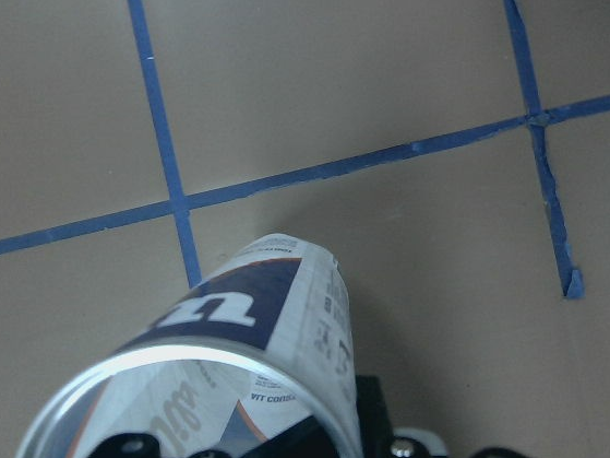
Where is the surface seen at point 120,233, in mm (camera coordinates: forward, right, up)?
(357, -130, -3)

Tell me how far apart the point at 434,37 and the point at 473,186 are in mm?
101

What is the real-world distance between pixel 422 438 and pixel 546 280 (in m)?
0.134

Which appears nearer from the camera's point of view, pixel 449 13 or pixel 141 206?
pixel 449 13

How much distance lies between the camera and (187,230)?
0.352m

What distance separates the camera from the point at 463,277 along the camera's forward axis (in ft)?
1.098

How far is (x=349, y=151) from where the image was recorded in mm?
339

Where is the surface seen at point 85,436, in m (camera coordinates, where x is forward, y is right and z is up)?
(0.156, -0.067, -0.064)

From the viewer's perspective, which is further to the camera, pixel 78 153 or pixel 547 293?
pixel 78 153

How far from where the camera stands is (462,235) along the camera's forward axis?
1.095 ft

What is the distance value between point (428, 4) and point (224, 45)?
0.456 ft

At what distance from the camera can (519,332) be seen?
33.2 centimetres

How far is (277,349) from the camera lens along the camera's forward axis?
138 millimetres

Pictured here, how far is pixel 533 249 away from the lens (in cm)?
32.9

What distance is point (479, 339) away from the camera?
335mm

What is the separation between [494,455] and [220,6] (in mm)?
326

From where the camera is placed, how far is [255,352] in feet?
0.435

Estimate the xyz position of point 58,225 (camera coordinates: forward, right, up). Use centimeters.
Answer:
(36.2, -17.6, 0.2)

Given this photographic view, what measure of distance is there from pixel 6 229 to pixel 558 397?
0.400 metres

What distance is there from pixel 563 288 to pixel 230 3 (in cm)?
29.2
